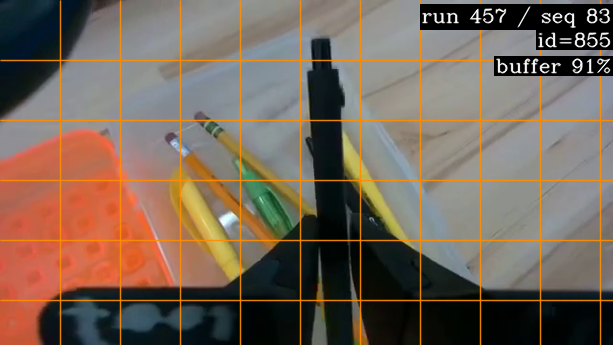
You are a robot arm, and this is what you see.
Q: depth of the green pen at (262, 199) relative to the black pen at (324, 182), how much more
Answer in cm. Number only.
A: 9.0
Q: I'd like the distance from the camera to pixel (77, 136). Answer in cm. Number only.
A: 16.7
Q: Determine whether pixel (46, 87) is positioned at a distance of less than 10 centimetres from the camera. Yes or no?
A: No.
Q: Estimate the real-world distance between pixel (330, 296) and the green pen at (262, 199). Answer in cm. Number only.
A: 9.6
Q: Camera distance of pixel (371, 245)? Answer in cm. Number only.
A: 8.0
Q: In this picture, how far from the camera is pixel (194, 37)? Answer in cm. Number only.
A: 22.0
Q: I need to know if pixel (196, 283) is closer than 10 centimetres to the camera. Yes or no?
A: No.
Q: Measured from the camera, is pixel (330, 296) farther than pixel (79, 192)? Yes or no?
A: No.
